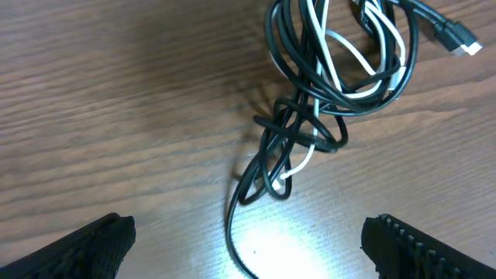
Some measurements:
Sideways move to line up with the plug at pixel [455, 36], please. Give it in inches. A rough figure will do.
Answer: right by 6 inches
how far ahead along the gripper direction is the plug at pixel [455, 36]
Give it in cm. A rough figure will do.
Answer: about 14 centimeters
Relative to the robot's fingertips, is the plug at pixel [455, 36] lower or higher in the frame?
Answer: higher
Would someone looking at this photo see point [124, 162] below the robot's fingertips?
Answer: no
